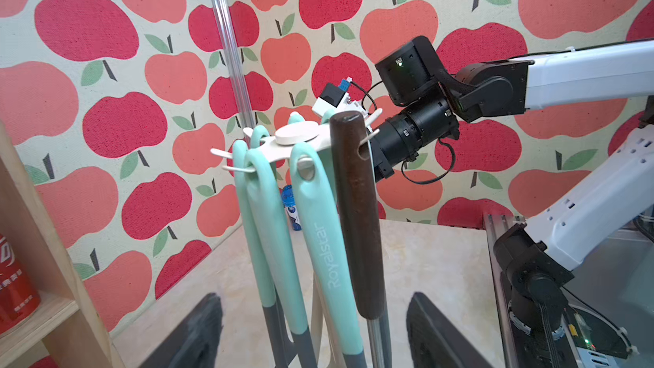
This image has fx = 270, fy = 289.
Forward distance along the gripper's pointing direction, fingertips to the dark brown handle at 355,218?
A: 2.1 cm
B: 19.5 cm
C: 9.2 cm
D: 4.4 cm
D
Tell me the horizontal and vertical moves to align the end effector with the dark brown handle at 355,218. In centimetres, please.
2.0 cm right, 0.1 cm up
